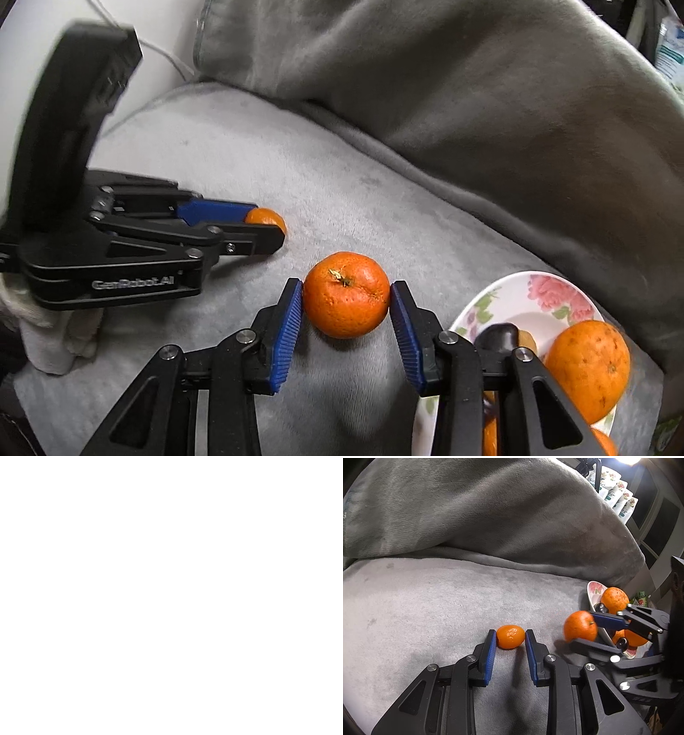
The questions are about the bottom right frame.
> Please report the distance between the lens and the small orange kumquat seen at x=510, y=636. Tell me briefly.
About 11.5cm from the camera.
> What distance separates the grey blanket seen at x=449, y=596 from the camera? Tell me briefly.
Somewhere near 13.6cm.
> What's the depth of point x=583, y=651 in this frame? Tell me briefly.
Somewhere near 10.5cm.
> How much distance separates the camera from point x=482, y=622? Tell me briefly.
13.2cm from the camera.
